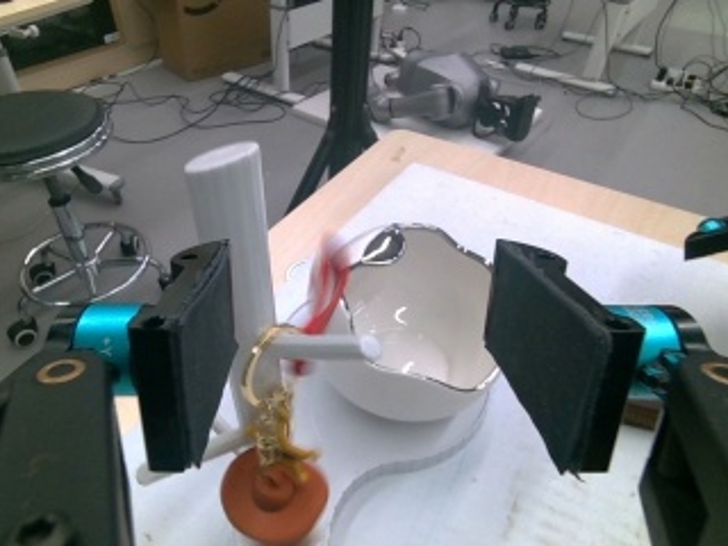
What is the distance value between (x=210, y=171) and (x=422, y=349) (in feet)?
0.931

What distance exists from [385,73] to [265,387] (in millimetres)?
2400

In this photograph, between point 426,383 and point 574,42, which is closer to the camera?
point 426,383

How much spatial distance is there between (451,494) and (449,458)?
2.5 cm

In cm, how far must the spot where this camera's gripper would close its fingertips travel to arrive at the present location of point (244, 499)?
11.4

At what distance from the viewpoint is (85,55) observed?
217.5 centimetres

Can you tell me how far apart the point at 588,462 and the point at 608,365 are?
1.8 centimetres

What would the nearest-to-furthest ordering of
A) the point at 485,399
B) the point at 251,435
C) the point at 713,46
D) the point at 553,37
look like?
the point at 251,435
the point at 485,399
the point at 713,46
the point at 553,37

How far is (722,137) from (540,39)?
1.208 metres

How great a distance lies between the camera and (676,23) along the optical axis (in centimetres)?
288.5

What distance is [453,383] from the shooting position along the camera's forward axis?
36.6 cm

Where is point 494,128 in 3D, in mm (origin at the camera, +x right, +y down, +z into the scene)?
(497, -556, 1951)

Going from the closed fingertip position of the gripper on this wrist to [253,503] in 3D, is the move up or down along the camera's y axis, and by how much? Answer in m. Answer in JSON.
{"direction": "down", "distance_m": 0.080}

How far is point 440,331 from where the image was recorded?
38.1cm

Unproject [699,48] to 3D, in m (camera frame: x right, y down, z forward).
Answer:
(1.777, -1.195, 2.789)

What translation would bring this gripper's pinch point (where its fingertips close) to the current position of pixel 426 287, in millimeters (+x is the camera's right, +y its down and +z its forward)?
(47, 4, 263)

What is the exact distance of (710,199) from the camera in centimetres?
184.3

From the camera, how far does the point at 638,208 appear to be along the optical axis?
612mm

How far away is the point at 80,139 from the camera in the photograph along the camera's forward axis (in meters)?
0.884

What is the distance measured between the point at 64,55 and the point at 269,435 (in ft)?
8.645

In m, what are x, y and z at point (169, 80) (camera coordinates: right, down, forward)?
(-0.939, -0.928, 2.298)

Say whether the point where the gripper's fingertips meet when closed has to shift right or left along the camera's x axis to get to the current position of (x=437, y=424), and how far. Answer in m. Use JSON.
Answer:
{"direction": "right", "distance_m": 0.051}

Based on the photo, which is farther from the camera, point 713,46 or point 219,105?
point 713,46

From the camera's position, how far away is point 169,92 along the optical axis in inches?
87.11

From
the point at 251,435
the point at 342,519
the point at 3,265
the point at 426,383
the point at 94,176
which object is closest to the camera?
the point at 251,435

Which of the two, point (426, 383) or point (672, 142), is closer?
point (426, 383)

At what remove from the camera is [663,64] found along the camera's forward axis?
107.45 inches
